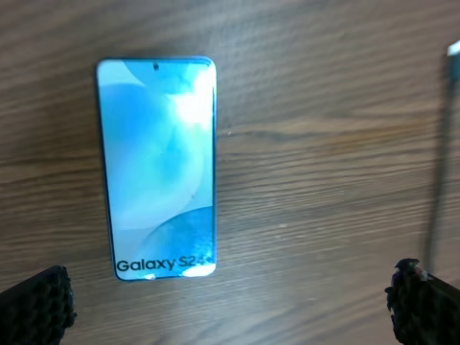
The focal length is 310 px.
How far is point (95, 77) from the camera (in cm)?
19.2
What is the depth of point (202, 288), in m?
0.254
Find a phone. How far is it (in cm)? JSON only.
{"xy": [156, 91], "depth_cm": 19.7}
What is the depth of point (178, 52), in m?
0.202
